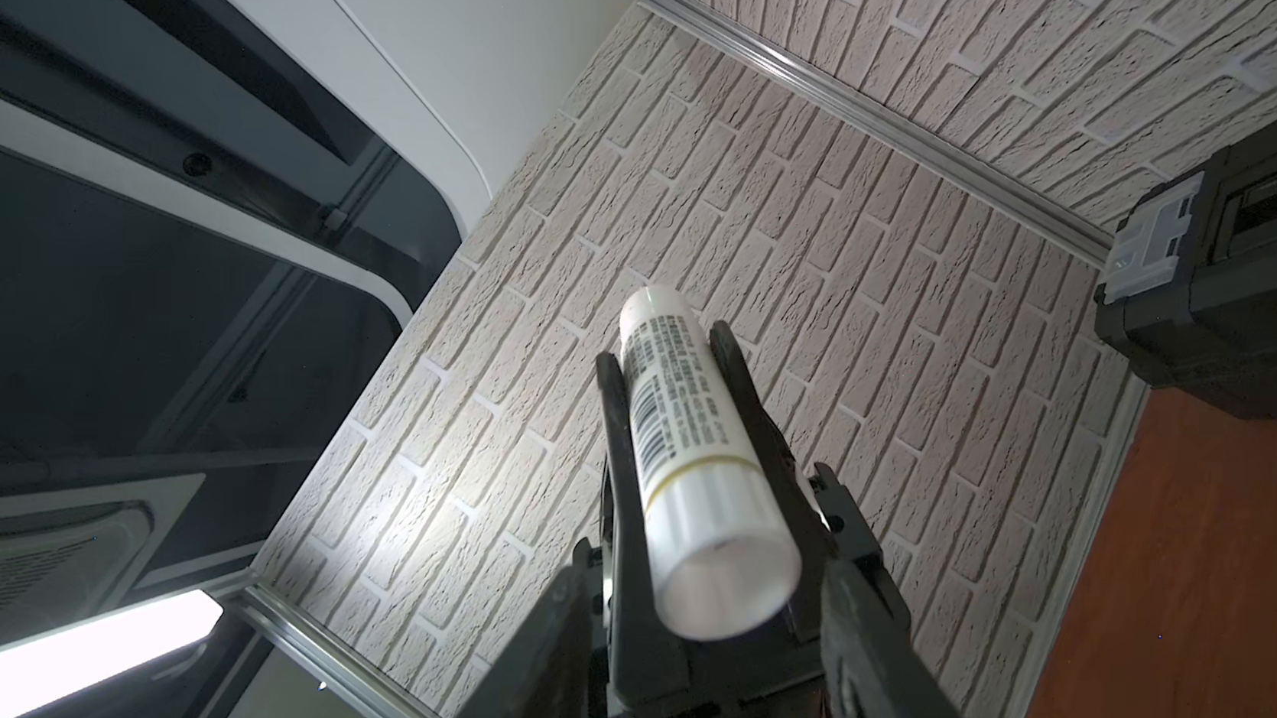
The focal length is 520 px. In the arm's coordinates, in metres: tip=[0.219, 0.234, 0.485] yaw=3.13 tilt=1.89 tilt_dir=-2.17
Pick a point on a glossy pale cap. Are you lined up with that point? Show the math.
Glossy pale cap: pixel (726, 565)
Where the gripper would land if it went straight down: (724, 602)
Gap right in the picture: about 0.007 m
Gap up in the picture: about -0.011 m (measured in the arm's xy plane; from this camera angle, the point appears above the landing spot)
Picture right, in the arm's axes = (cos(yaw), sin(yaw)) = (cos(3.13), sin(3.13)) = (-1.000, 0.012)
Picture up, in the arm's axes = (-sin(yaw), cos(yaw)) = (-0.012, -1.000)
Move = gap right * picture right + gap up * picture up = 0.007 * (-1.000, 0.012) + (-0.011) * (-0.012, -1.000) = (-0.007, 0.011) m
New position = tip + move = (0.219, 0.234) + (-0.007, 0.011) = (0.212, 0.245) m
Length of the move = sqrt((-0.007)^2 + 0.011^2) = 0.013 m
Lined up (within 0.02 m)? 0.013 < 0.02, so yes
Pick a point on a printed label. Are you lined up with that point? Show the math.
Printed label: pixel (675, 399)
Where the gripper would land if it went straight down: (724, 602)
Gap right in the picture: about 0.024 m (measured in the arm's xy plane; from this camera angle, the point appears left of the landing spot)
Gap up in the picture: about 0.012 m
Picture right, in the arm's axes = (cos(yaw), sin(yaw)) = (cos(3.13), sin(3.13)) = (-1.000, 0.012)
Picture up, in the arm's axes = (-sin(yaw), cos(yaw)) = (-0.012, -1.000)
Move = gap right * picture right + gap up * picture up = 0.024 * (-1.000, 0.012) + 0.012 * (-0.012, -1.000) = (-0.024, -0.012) m
New position = tip + move = (0.219, 0.234) + (-0.024, -0.012) = (0.195, 0.222) m
Length of the move = sqrt((-0.024)^2 + (-0.012)^2) = 0.027 m
Lined up (within 0.02 m)? 0.027 >= 0.02, so no
